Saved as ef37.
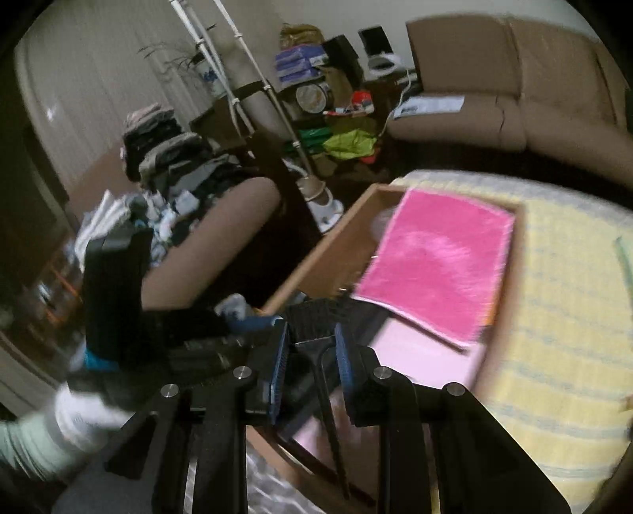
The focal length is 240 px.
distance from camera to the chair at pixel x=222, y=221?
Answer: about 0.746 meters
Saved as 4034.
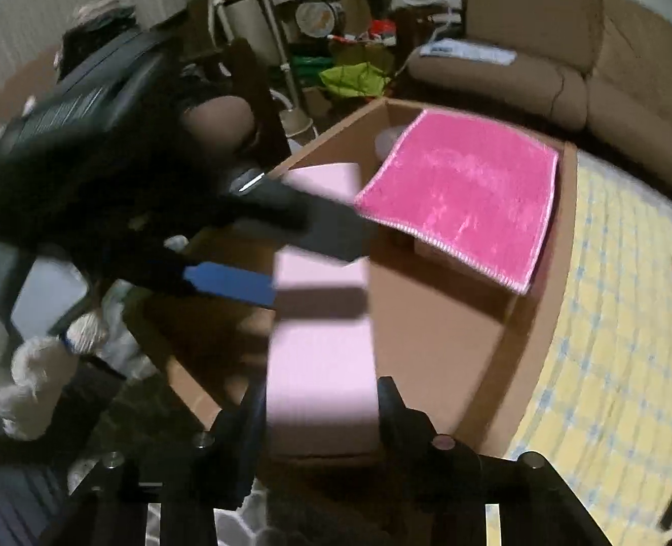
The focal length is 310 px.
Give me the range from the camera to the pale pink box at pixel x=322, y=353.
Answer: about 0.110 meters
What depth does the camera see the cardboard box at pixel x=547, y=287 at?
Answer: about 0.142 meters
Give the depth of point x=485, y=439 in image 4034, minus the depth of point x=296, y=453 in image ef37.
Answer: -0.077 meters
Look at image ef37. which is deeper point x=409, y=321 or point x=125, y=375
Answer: point x=409, y=321
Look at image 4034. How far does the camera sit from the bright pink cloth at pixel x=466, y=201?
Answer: about 0.221 meters
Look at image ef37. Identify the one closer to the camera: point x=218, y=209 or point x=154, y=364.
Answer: point x=154, y=364
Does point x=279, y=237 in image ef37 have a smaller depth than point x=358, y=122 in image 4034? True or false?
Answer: false
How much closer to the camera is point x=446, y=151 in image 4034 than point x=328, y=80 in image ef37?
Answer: 1.017 meters
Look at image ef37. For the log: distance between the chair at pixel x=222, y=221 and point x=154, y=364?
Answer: about 0.686 meters
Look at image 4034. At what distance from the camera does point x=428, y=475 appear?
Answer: about 0.059 meters
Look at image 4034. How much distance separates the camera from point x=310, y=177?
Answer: about 0.186 meters
